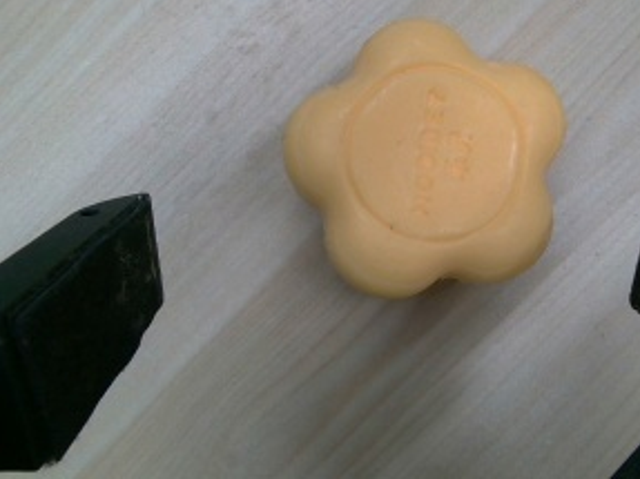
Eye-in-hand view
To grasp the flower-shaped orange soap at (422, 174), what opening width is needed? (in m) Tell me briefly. To grasp the flower-shaped orange soap at (422, 174), the gripper must open about 0.06m.
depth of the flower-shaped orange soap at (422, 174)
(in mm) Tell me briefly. Looking through the camera, the flower-shaped orange soap at (422, 174) is about 102mm away.
